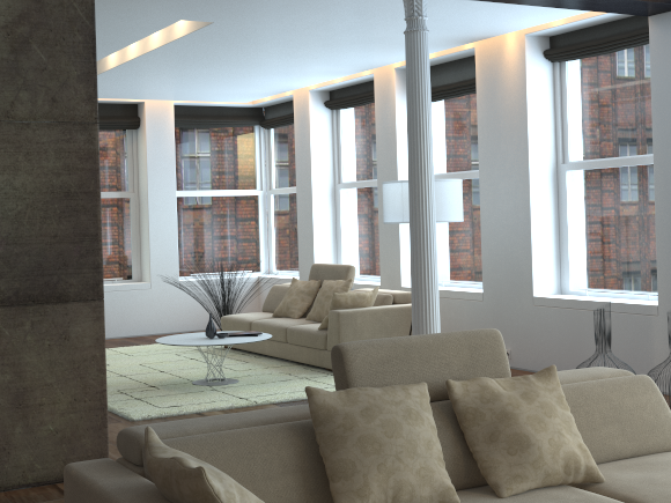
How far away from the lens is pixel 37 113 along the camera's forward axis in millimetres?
5568

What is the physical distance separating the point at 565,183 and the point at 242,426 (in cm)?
619

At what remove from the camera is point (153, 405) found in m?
7.93

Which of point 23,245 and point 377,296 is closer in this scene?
point 23,245

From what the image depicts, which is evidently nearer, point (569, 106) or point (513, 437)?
point (513, 437)

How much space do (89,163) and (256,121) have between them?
8.41m

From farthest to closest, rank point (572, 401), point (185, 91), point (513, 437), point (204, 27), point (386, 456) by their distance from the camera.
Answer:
point (185, 91) → point (204, 27) → point (572, 401) → point (513, 437) → point (386, 456)

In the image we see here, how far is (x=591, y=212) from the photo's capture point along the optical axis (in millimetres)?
9014

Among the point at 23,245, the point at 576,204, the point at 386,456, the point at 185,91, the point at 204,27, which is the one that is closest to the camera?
the point at 386,456

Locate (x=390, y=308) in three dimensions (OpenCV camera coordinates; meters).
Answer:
(0.50, 0.52, 9.53)

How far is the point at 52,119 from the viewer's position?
5613 millimetres

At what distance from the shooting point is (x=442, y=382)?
4.06 meters

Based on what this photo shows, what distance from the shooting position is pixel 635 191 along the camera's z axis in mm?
8583

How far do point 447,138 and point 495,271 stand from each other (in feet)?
5.94

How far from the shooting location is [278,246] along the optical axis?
46.1ft

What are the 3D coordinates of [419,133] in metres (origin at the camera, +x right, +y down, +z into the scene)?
(0.53, -0.75, 6.54)

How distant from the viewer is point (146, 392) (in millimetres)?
8503

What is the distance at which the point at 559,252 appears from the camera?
30.7ft

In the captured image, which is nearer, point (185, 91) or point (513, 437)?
point (513, 437)

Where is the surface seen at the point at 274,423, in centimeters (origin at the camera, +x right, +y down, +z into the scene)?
(-22, 63, 374)

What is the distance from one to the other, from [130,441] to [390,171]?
7.75 m

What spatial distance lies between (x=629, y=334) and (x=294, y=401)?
107 inches

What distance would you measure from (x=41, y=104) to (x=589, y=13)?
4.83m
